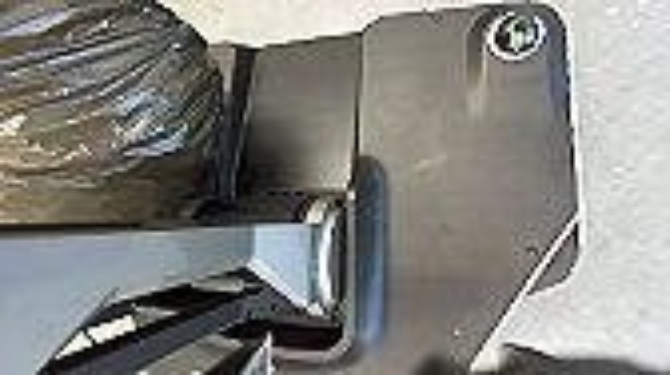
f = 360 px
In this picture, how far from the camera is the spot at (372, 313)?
Somewhere near 35.5 cm.
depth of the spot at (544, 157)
About 35.4 cm from the camera.
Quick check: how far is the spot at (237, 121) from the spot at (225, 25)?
Close to 45.6 cm.
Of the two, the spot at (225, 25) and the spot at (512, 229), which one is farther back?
Farther: the spot at (225, 25)
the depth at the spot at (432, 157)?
Depth: 37.9 cm.
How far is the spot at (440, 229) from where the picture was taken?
That's 36.5 cm.
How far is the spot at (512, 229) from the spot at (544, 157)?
That's roughly 7.8 cm.
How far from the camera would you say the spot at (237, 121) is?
Somewhere near 46.9 cm.
